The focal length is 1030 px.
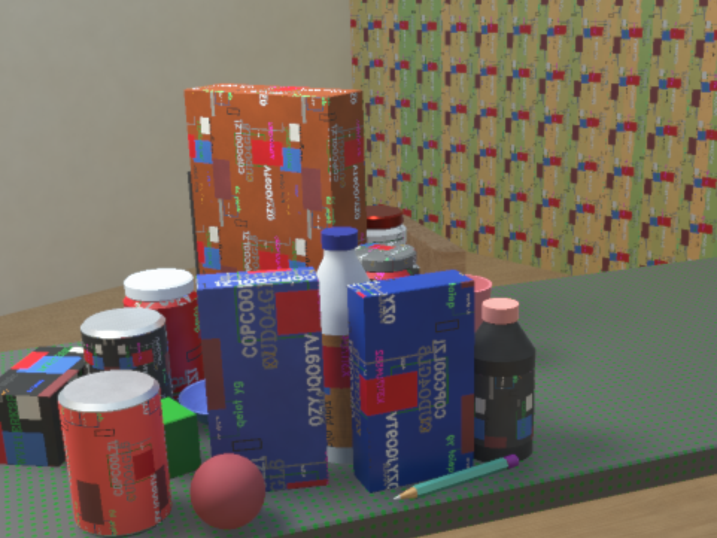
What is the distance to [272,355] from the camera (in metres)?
0.80

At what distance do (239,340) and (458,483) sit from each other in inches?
8.37

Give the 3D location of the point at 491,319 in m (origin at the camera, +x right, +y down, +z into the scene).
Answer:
(0.109, 0.042, 0.848)

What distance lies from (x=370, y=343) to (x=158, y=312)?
269mm

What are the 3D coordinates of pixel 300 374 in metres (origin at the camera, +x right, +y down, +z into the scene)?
(-0.046, 0.083, 0.808)

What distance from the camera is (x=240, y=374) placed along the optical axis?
800 mm

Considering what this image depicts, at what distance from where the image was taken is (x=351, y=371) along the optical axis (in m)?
0.82

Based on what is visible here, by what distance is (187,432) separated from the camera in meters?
0.86

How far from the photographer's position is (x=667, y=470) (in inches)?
34.40

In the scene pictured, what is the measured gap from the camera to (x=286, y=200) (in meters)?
1.07

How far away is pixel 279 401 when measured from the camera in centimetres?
81.1

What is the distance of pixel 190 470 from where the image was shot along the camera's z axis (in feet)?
2.85

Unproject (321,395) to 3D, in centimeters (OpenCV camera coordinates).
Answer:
(-3.0, 10.1, 81.5)

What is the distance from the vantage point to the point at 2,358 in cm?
115.1
